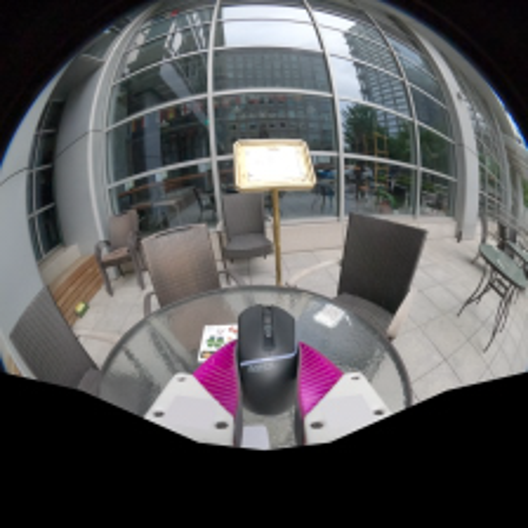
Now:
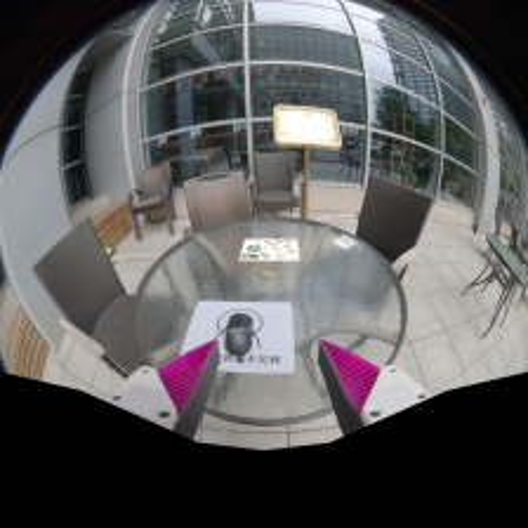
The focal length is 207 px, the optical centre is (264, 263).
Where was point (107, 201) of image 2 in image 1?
[78, 251]
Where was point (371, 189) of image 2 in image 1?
[352, 229]
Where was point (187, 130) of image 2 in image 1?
[153, 173]
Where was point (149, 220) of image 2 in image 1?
[120, 272]
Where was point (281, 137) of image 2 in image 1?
[244, 181]
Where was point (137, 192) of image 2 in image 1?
[105, 243]
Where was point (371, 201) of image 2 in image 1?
[353, 243]
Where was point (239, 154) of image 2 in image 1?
[208, 196]
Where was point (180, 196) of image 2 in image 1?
[149, 246]
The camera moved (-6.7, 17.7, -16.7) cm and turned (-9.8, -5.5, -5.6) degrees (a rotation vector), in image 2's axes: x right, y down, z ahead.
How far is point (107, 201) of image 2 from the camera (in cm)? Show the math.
Same point in image 1: (78, 251)
Lens distortion: too large to triangulate
Depth ~ 267.1 cm
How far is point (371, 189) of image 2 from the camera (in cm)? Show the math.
Same point in image 1: (352, 229)
Lens distortion: too large to triangulate
Depth ~ 126.0 cm
